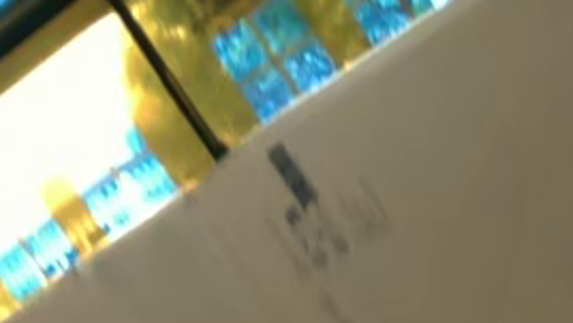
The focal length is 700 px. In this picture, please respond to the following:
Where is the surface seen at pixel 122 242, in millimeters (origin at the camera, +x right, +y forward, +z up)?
(-169, 725, -85)

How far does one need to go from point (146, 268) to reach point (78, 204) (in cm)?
219.4

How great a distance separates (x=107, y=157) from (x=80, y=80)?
0.316 meters

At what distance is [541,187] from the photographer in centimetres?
64.4

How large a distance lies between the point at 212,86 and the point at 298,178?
2086 mm

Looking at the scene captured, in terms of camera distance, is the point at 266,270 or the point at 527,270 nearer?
the point at 527,270

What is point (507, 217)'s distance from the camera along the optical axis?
0.652 metres

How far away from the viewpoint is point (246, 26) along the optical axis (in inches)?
106.08

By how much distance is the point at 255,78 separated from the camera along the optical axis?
8.900 ft

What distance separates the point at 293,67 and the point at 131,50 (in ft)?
2.058

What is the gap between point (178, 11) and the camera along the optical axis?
2.707 metres

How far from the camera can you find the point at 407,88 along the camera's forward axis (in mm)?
655

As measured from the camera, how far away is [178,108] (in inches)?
106.66

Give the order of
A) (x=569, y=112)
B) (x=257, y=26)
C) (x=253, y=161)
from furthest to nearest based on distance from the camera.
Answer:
1. (x=257, y=26)
2. (x=253, y=161)
3. (x=569, y=112)

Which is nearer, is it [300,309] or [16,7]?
[300,309]

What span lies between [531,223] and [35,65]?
8.118 ft

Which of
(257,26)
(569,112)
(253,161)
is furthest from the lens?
(257,26)

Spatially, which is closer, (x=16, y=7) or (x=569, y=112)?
(x=569, y=112)

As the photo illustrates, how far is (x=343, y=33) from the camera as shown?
267.2 centimetres

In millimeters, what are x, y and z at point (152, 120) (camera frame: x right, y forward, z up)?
(-515, 2730, 156)

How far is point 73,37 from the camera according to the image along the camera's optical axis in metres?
2.732

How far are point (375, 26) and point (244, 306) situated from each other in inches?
82.55

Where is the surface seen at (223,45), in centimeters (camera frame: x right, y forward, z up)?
(-23.8, 270.8, 44.3)
